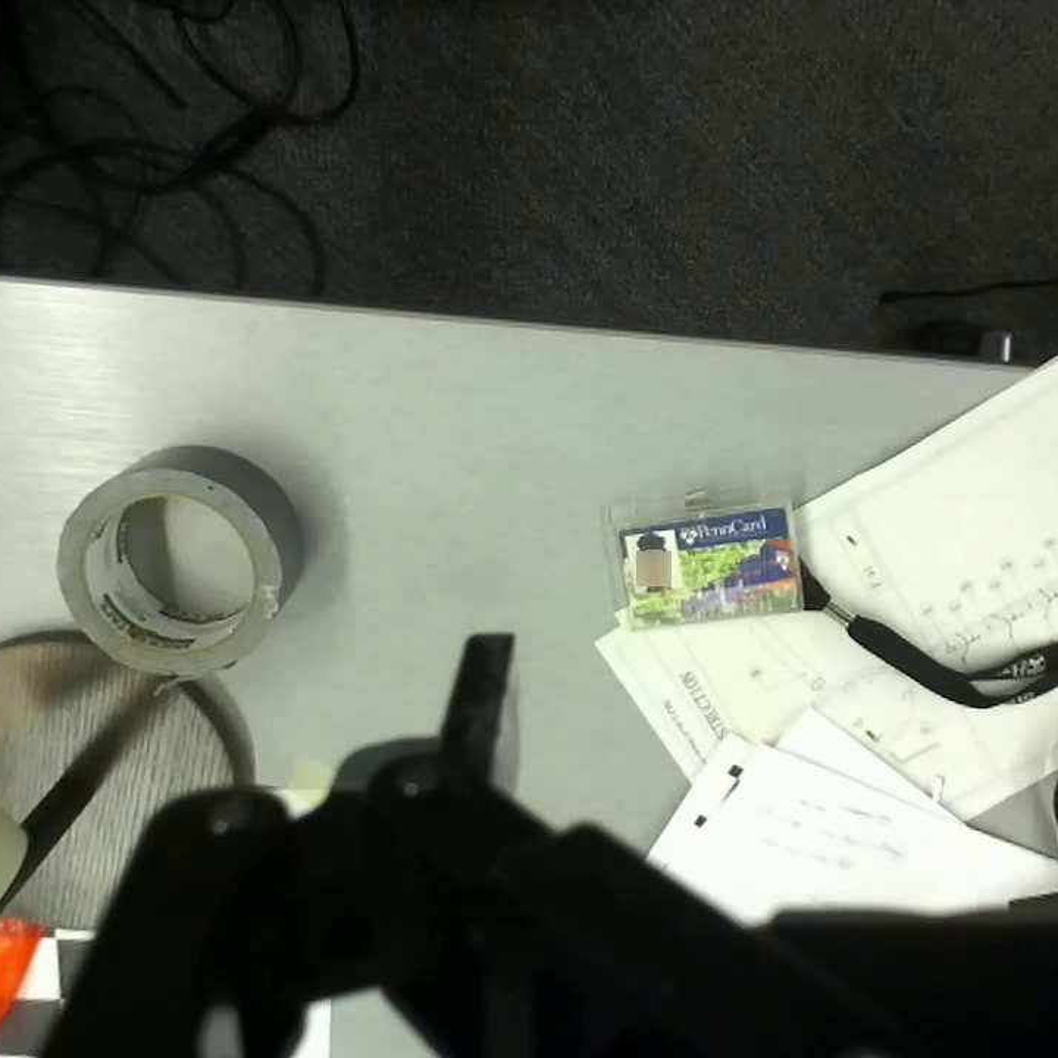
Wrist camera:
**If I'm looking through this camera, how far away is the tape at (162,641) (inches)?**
Maybe 21in.

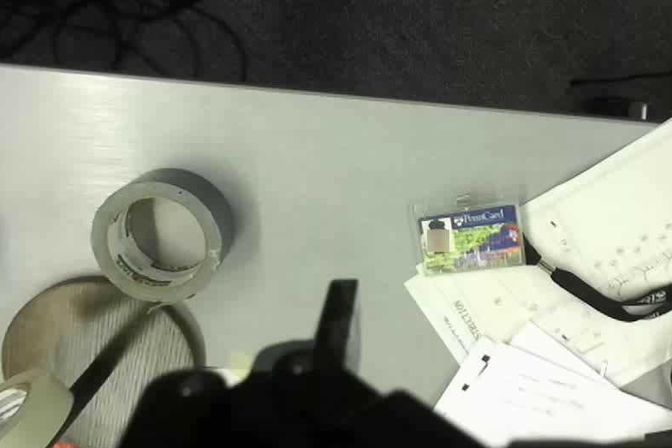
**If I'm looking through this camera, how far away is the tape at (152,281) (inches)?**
Maybe 21in.

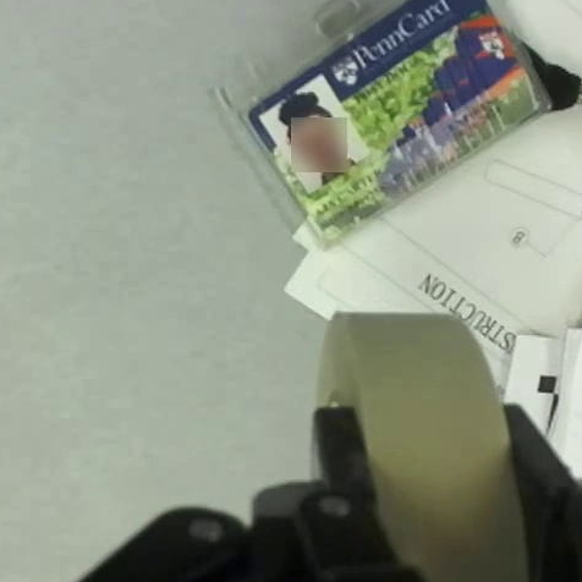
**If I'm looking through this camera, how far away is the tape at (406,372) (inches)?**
Maybe 7in.

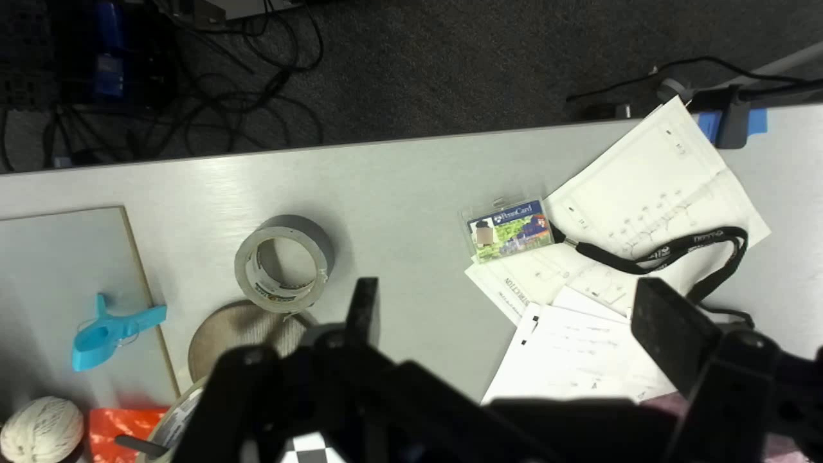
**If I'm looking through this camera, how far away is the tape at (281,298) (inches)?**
Maybe 21in.

